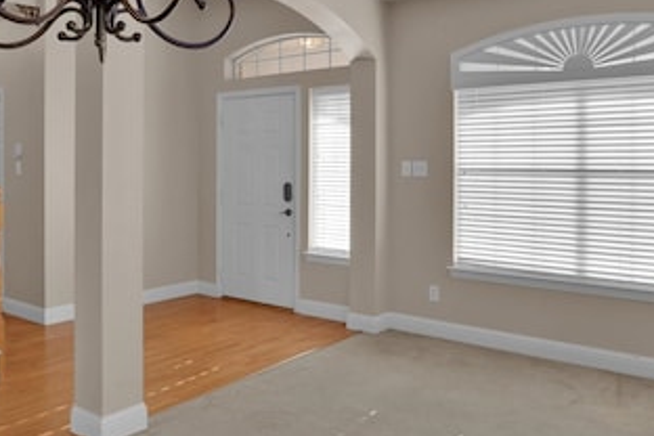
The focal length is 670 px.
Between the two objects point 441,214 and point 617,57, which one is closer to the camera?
point 617,57

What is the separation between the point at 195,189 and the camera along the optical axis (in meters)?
6.71

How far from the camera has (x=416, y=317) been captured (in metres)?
5.44

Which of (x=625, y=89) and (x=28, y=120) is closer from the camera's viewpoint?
(x=625, y=89)

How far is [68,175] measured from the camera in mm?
5403

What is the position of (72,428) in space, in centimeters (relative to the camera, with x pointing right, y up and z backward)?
(-127, -105, -329)

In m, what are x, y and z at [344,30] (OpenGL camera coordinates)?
(0.11, 1.36, -4.86)

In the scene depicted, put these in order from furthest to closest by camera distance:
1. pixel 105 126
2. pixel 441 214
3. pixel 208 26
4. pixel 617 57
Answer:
pixel 208 26
pixel 441 214
pixel 617 57
pixel 105 126

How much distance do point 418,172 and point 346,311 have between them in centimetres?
133

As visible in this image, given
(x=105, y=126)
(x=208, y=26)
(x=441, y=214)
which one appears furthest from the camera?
(x=208, y=26)

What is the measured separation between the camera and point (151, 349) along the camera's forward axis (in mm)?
4748

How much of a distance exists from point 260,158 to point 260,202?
41 cm

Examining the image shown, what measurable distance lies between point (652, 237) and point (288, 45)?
3.33m

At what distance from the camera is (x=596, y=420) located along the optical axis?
150 inches

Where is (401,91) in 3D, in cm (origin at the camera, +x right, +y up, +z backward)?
(56, 100, -536)

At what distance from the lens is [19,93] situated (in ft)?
17.9

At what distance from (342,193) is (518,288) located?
165cm

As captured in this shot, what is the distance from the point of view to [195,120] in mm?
6648

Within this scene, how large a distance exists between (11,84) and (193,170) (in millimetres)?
1932

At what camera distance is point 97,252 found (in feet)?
10.3

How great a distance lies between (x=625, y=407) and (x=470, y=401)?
836 millimetres

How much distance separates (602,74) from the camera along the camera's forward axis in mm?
4507

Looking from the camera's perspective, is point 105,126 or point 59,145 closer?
point 105,126
